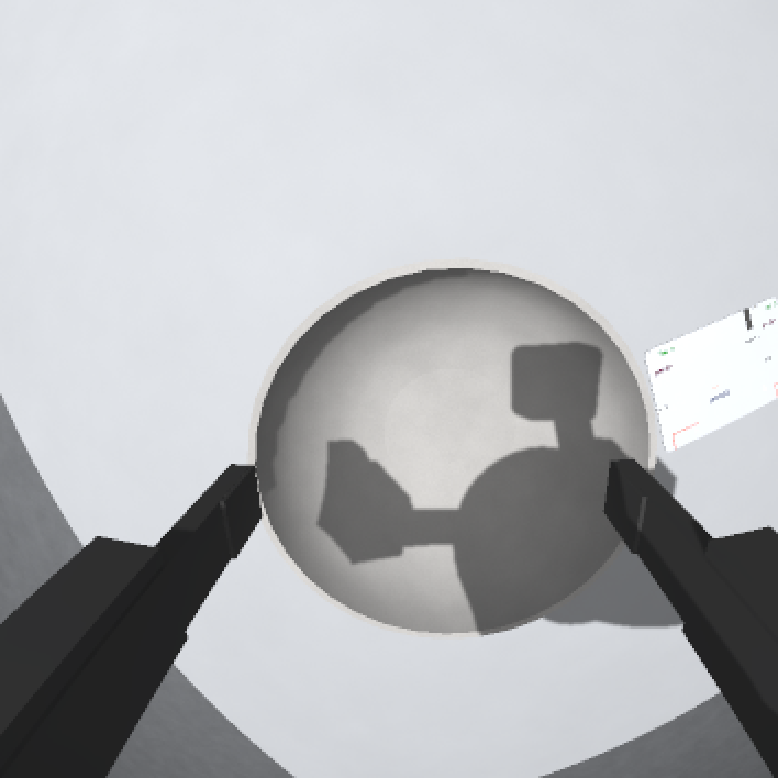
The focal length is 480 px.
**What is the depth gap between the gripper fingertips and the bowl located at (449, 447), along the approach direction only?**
Approx. 0.078 meters.

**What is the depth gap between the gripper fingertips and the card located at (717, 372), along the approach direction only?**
Approx. 0.082 meters.

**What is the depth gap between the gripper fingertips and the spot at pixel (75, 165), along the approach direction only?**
Approx. 0.088 meters.

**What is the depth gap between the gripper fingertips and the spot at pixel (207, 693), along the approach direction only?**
Approx. 0.077 meters.

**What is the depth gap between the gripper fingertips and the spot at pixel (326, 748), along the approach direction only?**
Approx. 0.075 meters.

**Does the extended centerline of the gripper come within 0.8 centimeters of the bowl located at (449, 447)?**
No.

